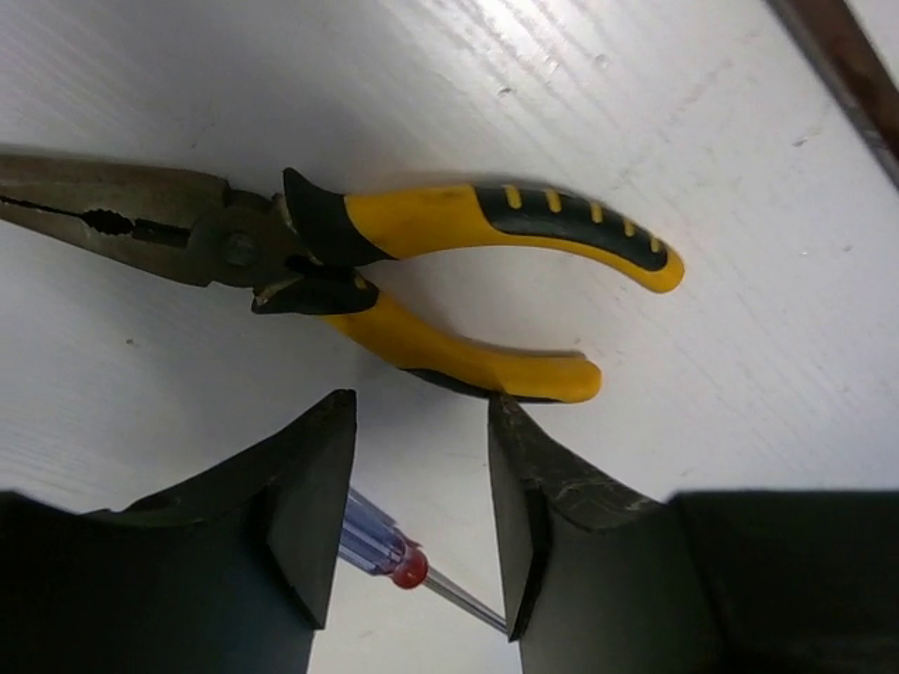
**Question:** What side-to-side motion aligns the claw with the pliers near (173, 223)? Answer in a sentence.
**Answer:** The side offset from the fingertips to the pliers near (173, 223) works out to 46 millimetres left.

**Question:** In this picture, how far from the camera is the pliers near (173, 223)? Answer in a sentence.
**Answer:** The camera is separated from the pliers near (173, 223) by 105 millimetres.

